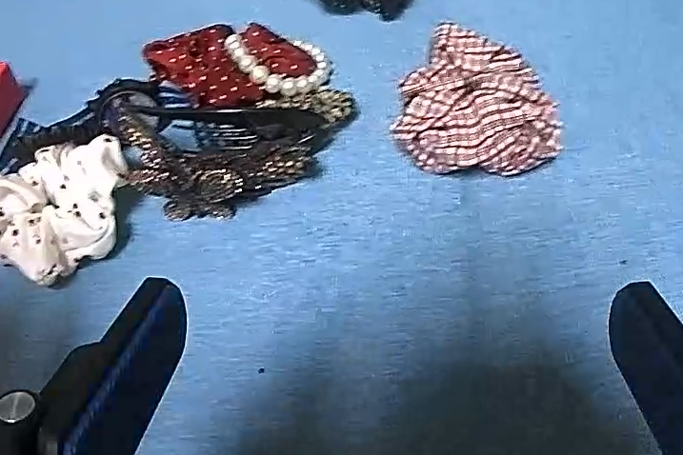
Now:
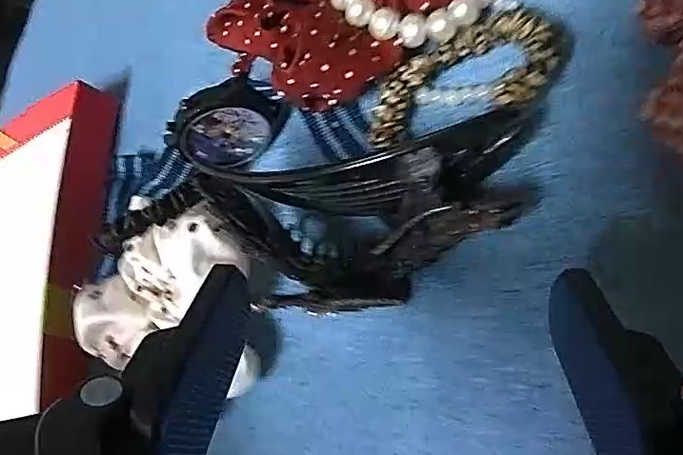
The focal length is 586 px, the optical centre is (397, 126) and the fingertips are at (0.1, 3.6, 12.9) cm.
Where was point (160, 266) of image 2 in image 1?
[59, 169]
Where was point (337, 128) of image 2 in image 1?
[205, 129]
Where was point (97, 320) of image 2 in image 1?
out of view
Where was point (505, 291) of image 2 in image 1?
[294, 214]
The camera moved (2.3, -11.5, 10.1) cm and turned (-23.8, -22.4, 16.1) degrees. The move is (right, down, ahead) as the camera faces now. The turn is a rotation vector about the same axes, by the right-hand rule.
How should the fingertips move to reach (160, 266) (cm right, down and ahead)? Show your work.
Match in image 1: (59, 169)
Lens distortion: large, but it mostly cancels out here
Corrected for the turn = (59, 169) rotated by (23.8, 22.4, -16.1) degrees = (303, -17)
Disparity in y = -17 - 266 = -283 px
Pixels from centre = -17 - 126 = -143 px
Depth = (focal length · move down - pixels from centre · move ahead) / disparity = (586 · (-11.5) - (-143) · 10.1) / (-283) = (-6739 - (-1444.3)) / (-283) = -5294.7 / (-283) = 18.7 cm
Right of the camera ≈ -8.2 cm
Down from the camera ≈ 4.8 cm
From the fingertips = (right, down, depth) - fingertips = (-8.2, 4.8, 18.7) - (0.1, 3.6, 12.9) = (-8.3, 1.2, 5.8) cm
Would closing now pinch that exact spot? no
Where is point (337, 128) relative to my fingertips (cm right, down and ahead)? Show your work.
Match in image 1: (205, 129)
Lens distortion: small
Corrected for the turn = (205, 129) rotated by (23.8, 22.4, -16.1) degrees = (409, -98)
Disparity in y = -98 - 128 = -226 px
Pixels from centre = -98 - 126 = -224 px
Depth = (focal length · move down - pixels from centre · move ahead) / disparity = (586 · (-11.5) - (-224) · 10.1) / (-226) = (-6739 - (-2262.4)) / (-226) = -4476.6 / (-226) = 19.8 cm
Right of the camera = (x - centre x) · depth / focal length = (337 - 397) · 19.8 / 586 = -2.0 cm
Down from the camera = (y - centre y) · depth / focal length = (128 - 126) · 19.8 / 586 = 0.1 cm
From the fingertips = (right, down, depth) - fingertips = (-2.0, 0.1, 19.8) - (0.1, 3.6, 12.9) = (-2.1, -3.5, 6.9) cm
Would closing now pinch that exact spot? no
